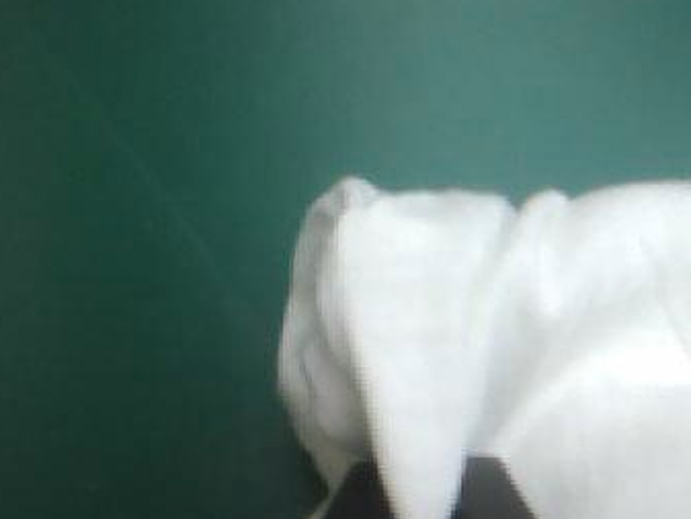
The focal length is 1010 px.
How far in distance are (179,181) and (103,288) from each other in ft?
0.075

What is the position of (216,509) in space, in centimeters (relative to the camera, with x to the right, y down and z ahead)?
(-2.0, 3.9, 16.0)

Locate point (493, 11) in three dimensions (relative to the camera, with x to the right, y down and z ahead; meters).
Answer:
(0.028, -0.048, 0.193)

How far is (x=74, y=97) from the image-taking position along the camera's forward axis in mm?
188

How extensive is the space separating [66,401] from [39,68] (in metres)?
0.063

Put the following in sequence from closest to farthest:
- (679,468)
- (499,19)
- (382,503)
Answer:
1. (382,503)
2. (679,468)
3. (499,19)

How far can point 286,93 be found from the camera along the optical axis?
18.7 centimetres

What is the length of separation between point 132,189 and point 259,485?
0.057 m

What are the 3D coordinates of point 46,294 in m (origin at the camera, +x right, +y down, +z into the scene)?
(-0.050, 0.006, 0.174)

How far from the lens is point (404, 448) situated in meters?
0.117

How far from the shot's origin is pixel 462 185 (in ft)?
0.590

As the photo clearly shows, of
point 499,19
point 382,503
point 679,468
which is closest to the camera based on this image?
point 382,503

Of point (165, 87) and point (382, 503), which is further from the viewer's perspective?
point (165, 87)

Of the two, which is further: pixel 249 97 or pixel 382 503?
pixel 249 97

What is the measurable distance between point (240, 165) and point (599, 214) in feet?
0.209

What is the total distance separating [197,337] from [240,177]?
0.030 m

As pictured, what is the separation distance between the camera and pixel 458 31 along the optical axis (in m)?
0.191

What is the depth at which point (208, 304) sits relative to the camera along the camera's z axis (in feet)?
0.568

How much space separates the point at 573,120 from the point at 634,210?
28mm

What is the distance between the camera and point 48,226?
0.179m

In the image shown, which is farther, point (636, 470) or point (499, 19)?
point (499, 19)

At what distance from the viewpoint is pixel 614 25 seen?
19.1cm

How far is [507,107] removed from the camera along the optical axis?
185 mm
